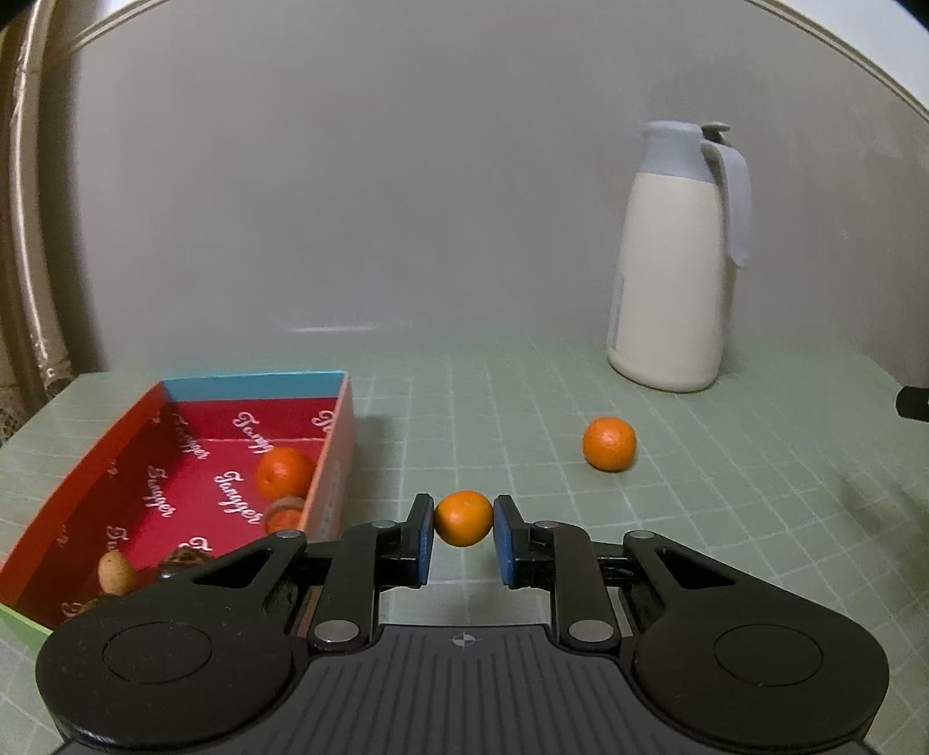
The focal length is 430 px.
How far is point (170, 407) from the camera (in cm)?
29.0
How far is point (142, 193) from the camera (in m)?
0.39
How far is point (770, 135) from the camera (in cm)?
37.8
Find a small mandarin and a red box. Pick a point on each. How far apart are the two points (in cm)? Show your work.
Small mandarin: pixel (608, 444), depth ≈ 27.7 cm
Red box: pixel (166, 478), depth ≈ 26.2 cm
Offset across the image ≈ 32.0 cm
Depth offset = 27.7 − 26.2 = 1.5 cm
Distance = √(offset across the image² + depth offset²) = √(32.0² + 1.5²) = 32.0 cm
